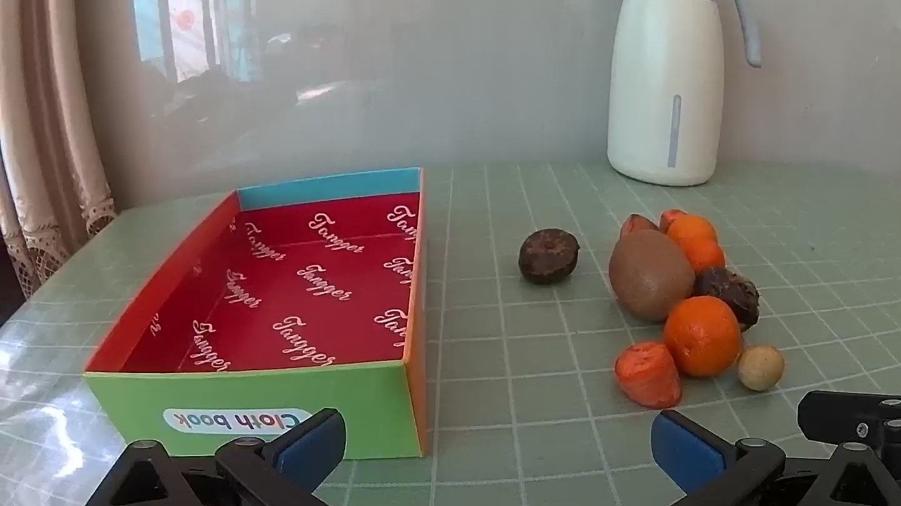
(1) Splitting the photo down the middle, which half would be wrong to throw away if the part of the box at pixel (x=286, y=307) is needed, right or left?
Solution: left
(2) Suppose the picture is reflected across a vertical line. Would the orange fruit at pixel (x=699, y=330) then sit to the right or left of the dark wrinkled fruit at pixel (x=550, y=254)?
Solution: left
